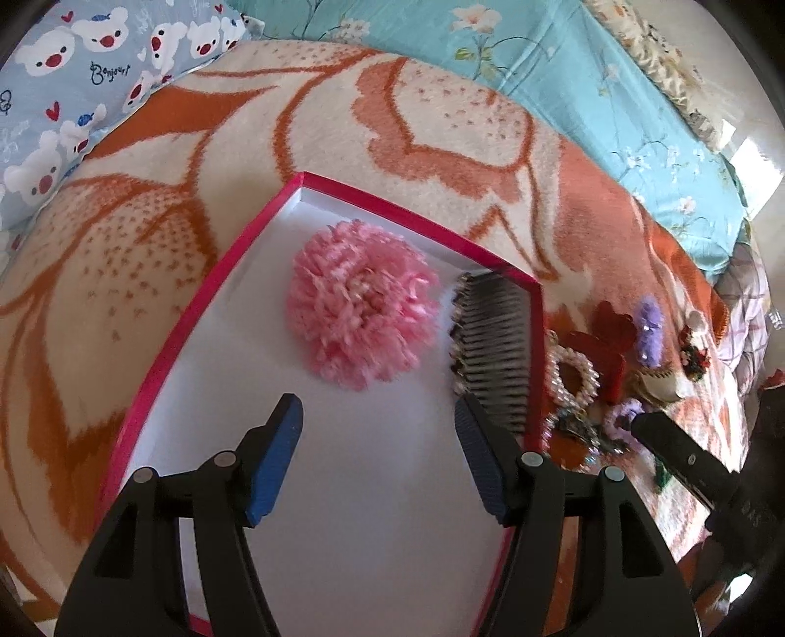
Between the black hair comb and the pink fluffy flower, the one closer to the camera is the pink fluffy flower.
The width across the pink fluffy flower works out to nine centimetres.
In camera coordinates, the shallow red-rimmed box has a depth of fourteen centimetres.
